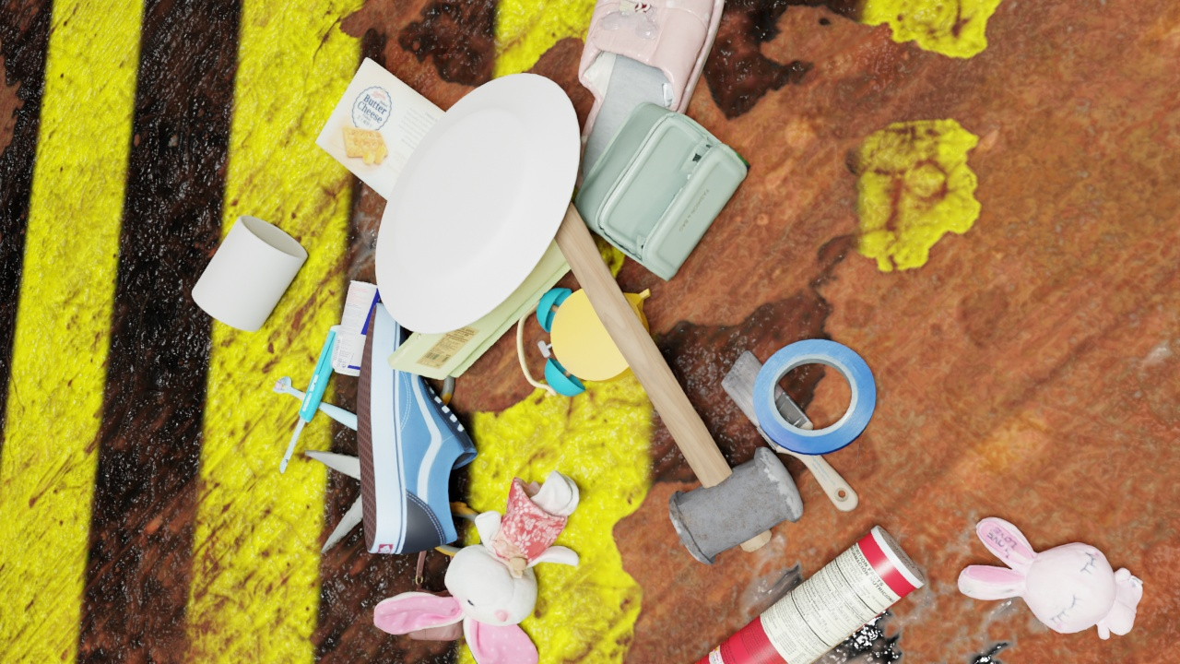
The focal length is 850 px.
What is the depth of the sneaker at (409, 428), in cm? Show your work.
Opposite edges: (379, 302), (397, 554)
Physical size parallel to the image plane ≈ 23.5 cm
Size in pixels = √((397 - 379)² + (554 - 302)²) = 253 px
Distance = focal length × physical size / size in pixels = 850 × 23.5 / 253 = 79.0 cm
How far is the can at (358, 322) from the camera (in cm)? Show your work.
Opposite edges: (365, 282), (342, 374)
Physical size parallel to the image plane ≈ 9.7 cm
Size in pixels = √((365 - 342)² + (374 - 282)²) = 95 px
Distance = focal length × physical size / size in pixels = 850 × 9.7 / 95 = 86.8 cm
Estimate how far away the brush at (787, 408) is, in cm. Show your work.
Opposite edges: (732, 364), (855, 508)
Physical size parallel to the image plane ≈ 15.3 cm
Size in pixels = √((855 - 732)² + (508 - 364)²) = 189 px
Distance = focal length × physical size / size in pixels = 850 × 15.3 / 189 = 68.8 cm
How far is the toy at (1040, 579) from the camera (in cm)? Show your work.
Opposite edges: (963, 568), (1132, 627)
Physical size parallel to the image plane ≈ 12.4 cm
Size in pixels = √((1132 - 963)² + (627 - 568)²) = 179 px
Distance = focal length × physical size / size in pixels = 850 × 12.4 / 179 = 58.9 cm
